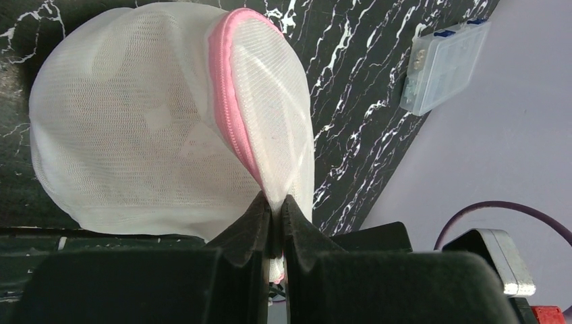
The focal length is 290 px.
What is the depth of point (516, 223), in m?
0.58
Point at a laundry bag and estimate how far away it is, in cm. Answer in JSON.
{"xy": [171, 123], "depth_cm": 16.2}
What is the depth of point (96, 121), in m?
0.16
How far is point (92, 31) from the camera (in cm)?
16.6
